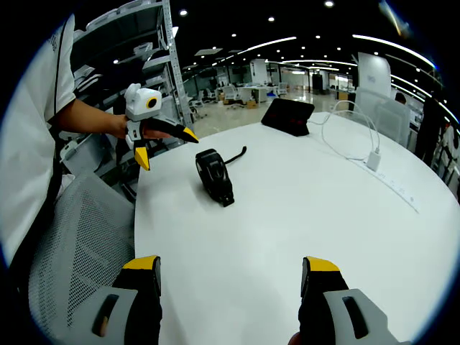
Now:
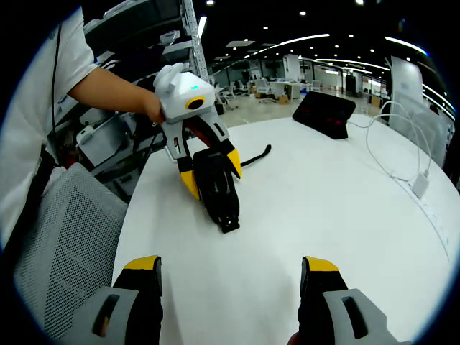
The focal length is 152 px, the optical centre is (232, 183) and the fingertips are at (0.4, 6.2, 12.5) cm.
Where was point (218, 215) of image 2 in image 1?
[219, 195]
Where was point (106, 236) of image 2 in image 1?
[119, 233]
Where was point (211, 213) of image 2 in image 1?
[212, 197]
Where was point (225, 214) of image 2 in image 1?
[223, 194]
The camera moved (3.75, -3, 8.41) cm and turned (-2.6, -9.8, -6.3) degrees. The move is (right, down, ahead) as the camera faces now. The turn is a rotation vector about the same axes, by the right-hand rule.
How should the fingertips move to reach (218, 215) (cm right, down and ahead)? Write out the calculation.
Same point in image 1: (219, 195)
Lens distortion: small
With the camera's turn undone = (219, 195) rotated by (2.6, 9.8, 6.3) degrees = (244, 188)
Disparity in y = 188 − 215 = -27 px
Pixels from centre = 188 − 183 = 5 px
Depth = (focal length × move down − pixels from centre × move ahead) / disparity = (152 × (-3) − 5 × 8.41) / (-27) = (-456 − 42.05) / (-27) = -498.05 / (-27) = 18.4 cm
Right of the camera ≈ -1.6 cm
Down from the camera ≈ 4.0 cm
Offset = (right, down, depth) − fingertips = (-1.6, 4.0, 18.4) − (0.4, 6.2, 12.5) = (-2.0, -2.2, 5.9) cm
Between the fingers? no
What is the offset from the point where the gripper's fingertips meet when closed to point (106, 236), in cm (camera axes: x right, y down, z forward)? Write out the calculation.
Same point in image 1: (119, 233)
Lens distortion: too large to triangulate
Estimated depth ≈ 19.6 cm
Right of the camera ≈ -23.0 cm
Down from the camera ≈ 9.7 cm
Offset = (right, down, depth) − fingertips = (-23.0, 9.7, 19.6) − (0.4, 6.2, 12.5) = (-23.4, 3.5, 7.1) cm
Between the fingers? no
